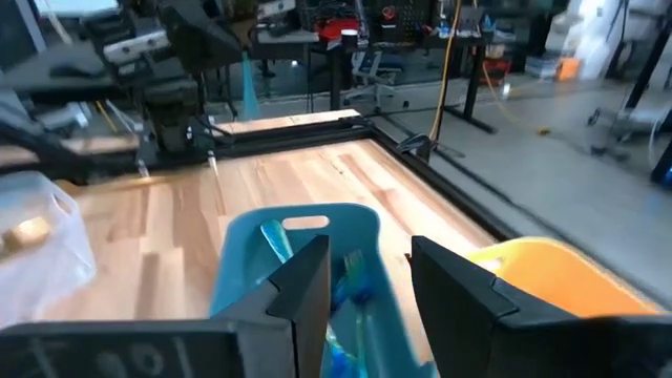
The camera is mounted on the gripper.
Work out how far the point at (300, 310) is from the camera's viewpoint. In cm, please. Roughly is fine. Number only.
6
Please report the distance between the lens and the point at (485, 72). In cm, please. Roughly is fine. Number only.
390
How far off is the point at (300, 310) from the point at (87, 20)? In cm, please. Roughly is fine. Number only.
31
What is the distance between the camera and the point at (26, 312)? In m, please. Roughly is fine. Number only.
0.32
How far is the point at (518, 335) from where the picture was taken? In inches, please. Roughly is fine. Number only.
2
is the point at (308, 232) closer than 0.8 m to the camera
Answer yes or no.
yes
